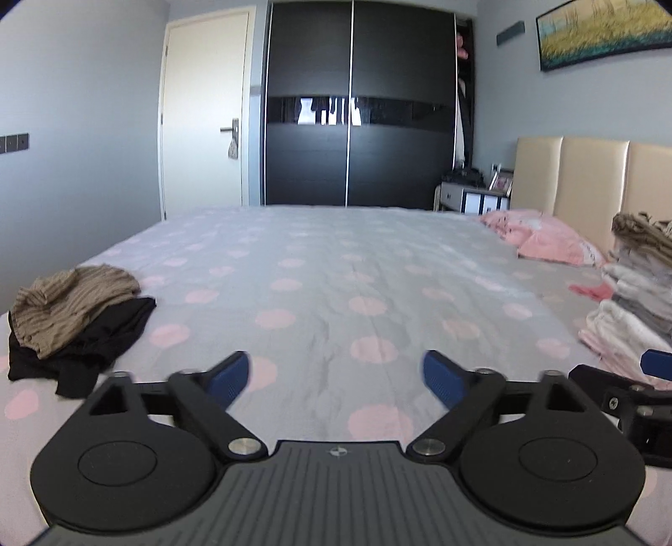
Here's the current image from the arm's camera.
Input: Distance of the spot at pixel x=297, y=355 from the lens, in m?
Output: 0.430 m.
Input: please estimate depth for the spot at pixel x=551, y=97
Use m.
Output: 1.212 m.
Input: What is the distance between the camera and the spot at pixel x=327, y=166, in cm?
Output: 239.4 cm.
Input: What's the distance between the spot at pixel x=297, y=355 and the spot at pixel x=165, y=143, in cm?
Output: 263.6 cm.
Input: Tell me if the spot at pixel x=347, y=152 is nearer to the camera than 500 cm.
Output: Yep.
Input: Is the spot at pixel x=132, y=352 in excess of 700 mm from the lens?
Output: Nope.
